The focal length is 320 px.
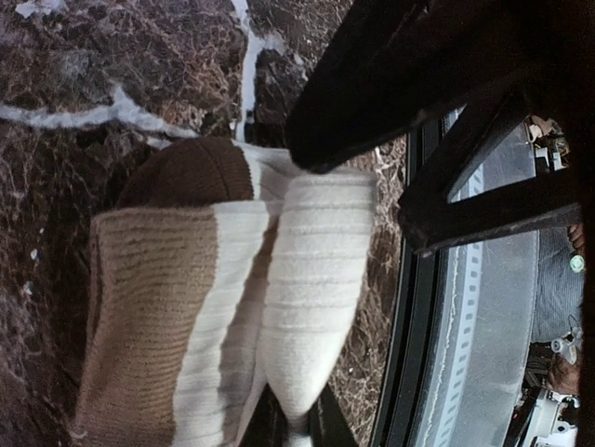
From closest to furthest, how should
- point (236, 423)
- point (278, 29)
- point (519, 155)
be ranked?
1. point (236, 423)
2. point (278, 29)
3. point (519, 155)

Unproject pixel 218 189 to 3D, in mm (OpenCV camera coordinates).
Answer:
(-18, -9, 77)

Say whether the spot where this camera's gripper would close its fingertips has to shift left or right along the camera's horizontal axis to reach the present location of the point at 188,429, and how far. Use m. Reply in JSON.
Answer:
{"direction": "left", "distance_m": 0.031}

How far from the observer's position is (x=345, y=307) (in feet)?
0.260

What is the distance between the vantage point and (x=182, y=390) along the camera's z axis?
0.074 metres

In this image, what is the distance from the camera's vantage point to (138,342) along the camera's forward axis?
0.064 m

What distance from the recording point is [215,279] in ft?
0.242

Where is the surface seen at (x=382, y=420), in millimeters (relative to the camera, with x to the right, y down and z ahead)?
(50, 106, 146)

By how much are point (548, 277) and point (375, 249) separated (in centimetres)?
85.9

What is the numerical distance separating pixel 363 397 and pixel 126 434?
0.109 m

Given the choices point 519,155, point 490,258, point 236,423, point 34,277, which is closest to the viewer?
point 34,277

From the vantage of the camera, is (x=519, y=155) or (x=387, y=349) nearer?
(x=387, y=349)

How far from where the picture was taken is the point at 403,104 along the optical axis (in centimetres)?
4.1

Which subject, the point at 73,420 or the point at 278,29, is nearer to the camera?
the point at 73,420

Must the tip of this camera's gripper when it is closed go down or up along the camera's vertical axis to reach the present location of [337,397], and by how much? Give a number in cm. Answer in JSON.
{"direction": "down", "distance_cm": 2.3}

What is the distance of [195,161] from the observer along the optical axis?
0.078 metres

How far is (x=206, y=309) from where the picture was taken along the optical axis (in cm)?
7.5

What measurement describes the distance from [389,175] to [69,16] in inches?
5.76

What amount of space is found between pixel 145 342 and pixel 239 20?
0.350ft

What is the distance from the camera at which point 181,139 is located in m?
0.086

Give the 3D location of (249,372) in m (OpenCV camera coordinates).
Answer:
(-0.012, 0.044, 0.089)

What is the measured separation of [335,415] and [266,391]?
0.021m

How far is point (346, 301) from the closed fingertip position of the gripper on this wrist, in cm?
3.6

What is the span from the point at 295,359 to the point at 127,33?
10.2 centimetres

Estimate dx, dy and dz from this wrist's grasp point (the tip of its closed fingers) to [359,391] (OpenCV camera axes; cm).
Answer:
(3.0, 2.6, 4.3)

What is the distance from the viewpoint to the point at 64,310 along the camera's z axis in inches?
2.54

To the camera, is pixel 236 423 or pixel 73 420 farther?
pixel 236 423
